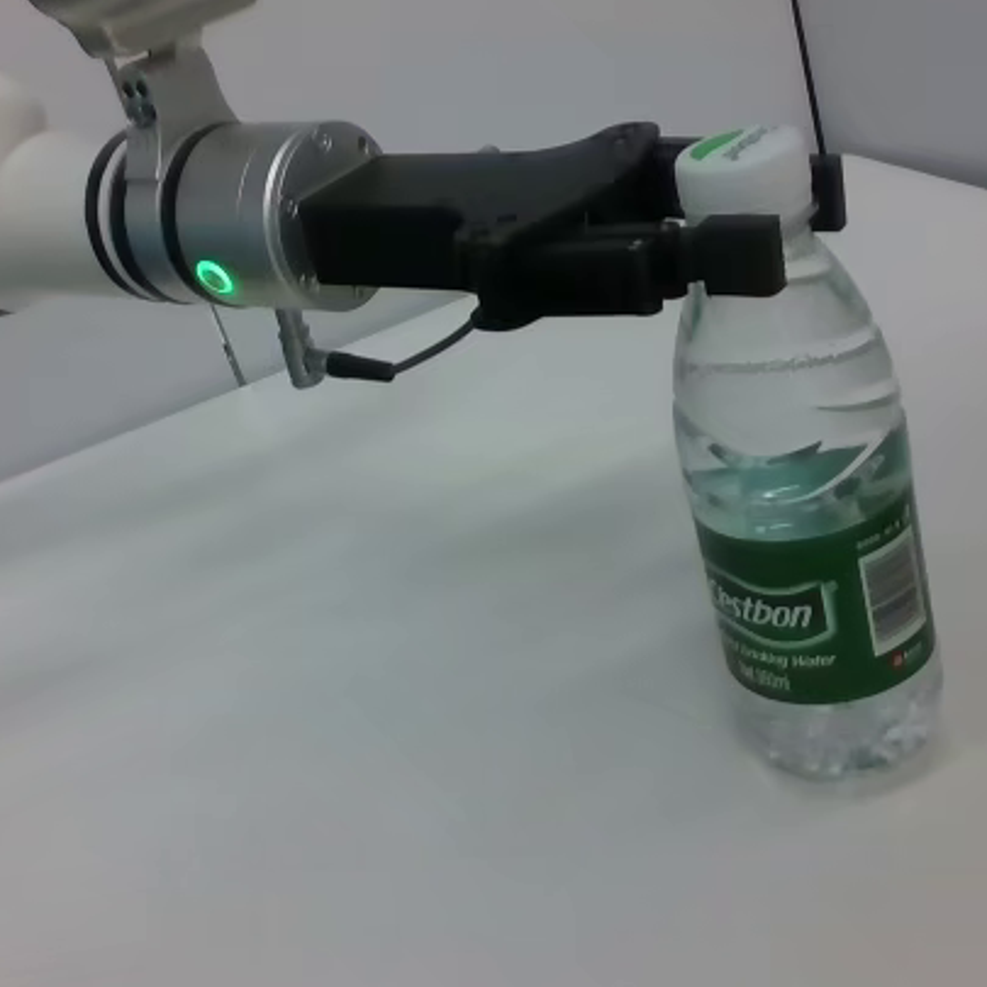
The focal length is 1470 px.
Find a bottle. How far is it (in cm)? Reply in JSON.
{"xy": [790, 427], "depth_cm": 37.7}
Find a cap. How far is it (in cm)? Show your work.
Location: (742, 171)
Endpoints: (676, 173), (810, 173)
Size in the image = 810 - 676 = 134 px
Physical size ≈ 3.2 cm
Distance from the camera = focal length · physical size / size in the image = 1470 · 3.2 / 134 = 35.1 cm
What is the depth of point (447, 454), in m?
0.709
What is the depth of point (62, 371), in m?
0.845
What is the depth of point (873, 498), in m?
0.387
